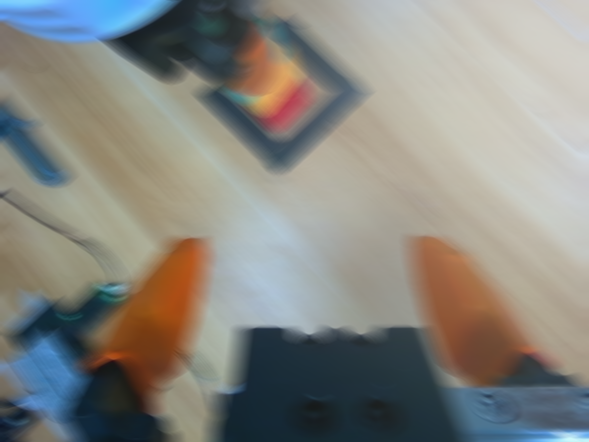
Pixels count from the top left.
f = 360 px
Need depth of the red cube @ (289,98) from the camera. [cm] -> 27.9 centimeters
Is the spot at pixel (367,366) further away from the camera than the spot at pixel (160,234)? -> no
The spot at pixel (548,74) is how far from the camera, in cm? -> 29.2 centimeters
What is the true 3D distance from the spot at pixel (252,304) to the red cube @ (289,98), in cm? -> 17.2 centimeters
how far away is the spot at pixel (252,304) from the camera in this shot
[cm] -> 31.2 centimeters
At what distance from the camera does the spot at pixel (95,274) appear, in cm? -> 32.7 centimeters
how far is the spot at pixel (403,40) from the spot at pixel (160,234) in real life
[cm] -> 27.1 centimeters
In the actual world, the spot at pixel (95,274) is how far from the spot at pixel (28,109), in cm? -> 17.3 centimeters
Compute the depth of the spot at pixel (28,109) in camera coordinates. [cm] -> 34.1 centimeters
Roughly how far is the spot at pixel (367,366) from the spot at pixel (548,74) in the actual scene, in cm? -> 33.1 centimeters
